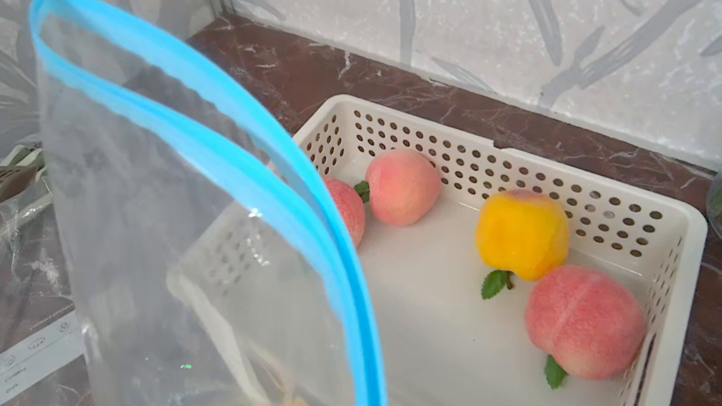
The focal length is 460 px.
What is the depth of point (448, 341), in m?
0.390
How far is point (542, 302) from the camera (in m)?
0.345
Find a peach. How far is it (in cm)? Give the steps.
Location: (584, 317)
Endpoints: (553, 358), (619, 283)
Apparent size = √((619 − 553)² + (358 − 283)²) = 100 px
True size ≈ 6.8 cm
Depth = focal length × true size / apparent size = 460 × 6.8 / 100 = 31.3 cm
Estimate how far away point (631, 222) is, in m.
0.378
